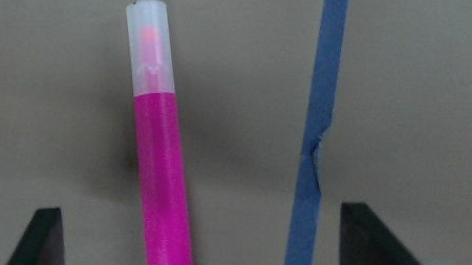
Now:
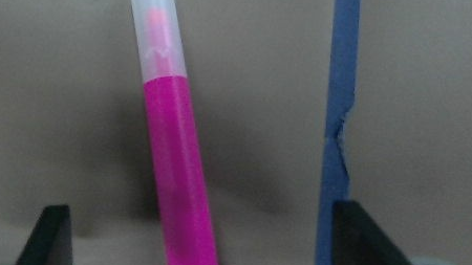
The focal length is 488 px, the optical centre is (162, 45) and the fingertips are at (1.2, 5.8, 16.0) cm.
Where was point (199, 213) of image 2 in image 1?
[179, 220]
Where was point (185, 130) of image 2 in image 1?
[169, 143]
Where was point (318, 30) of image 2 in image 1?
[302, 53]
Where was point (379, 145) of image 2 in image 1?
[351, 164]
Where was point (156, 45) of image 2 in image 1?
[148, 62]
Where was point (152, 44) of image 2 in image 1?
[144, 61]
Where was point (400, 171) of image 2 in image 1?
[369, 189]
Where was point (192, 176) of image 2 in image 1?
[174, 187]
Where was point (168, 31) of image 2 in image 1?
[159, 50]
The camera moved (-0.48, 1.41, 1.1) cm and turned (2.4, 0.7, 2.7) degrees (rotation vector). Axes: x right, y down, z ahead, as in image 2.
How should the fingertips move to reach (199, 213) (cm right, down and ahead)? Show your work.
In image 1: (179, 220)
Lens distortion: small
Without the rotation = (179, 220) rotated by (-2.4, -0.7, -2.7) degrees = (182, 242)
Disparity in y = 242 - 213 = 29 px
Pixels from centre = 242 - 45 = 197 px
Depth = (focal length × move down - pixels from centre × move ahead) / disparity = (488 × 1.41 - 197 × 1.1) / 29 = (688.08 - 216.7) / 29 = 471.38 / 29 = 16.3 cm
Right of the camera = (x - centre x) × depth / focal length = (199 - 162) × 16.3 / 488 = 1.2 cm
Down from the camera = (y - centre y) × depth / focal length = (213 - 45) × 16.3 / 488 = 5.6 cm
From the fingertips = (right, down, depth) - fingertips = (1.2, 5.6, 16.3) - (1.2, 5.8, 16.0) = (0.0, -0.2, 0.3) cm
Would closing now pinch that exact spot? yes
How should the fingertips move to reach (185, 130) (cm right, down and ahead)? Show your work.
In image 1: (169, 143)
Lens distortion: small
Without the rotation = (169, 143) rotated by (-2.4, -0.7, -2.7) degrees = (168, 164)
Disparity in y = 164 - 130 = 34 px
Pixels from centre = 164 - 45 = 119 px
Depth = (focal length × move down - pixels from centre × move ahead) / disparity = (488 × 1.41 - 119 × 1.1) / 34 = (688.08 - 130.9) / 34 = 557.18 / 34 = 16.4 cm
Right of the camera = (x - centre x) × depth / focal length = (185 - 162) × 16.4 / 488 = 0.8 cm
Down from the camera = (y - centre y) × depth / focal length = (130 - 45) × 16.4 / 488 = 2.9 cm
From the fingertips = (right, down, depth) - fingertips = (0.8, 2.9, 16.4) - (1.2, 5.8, 16.0) = (-0.4, -2.9, 0.4) cm
Would closing now pinch that exact spot? no
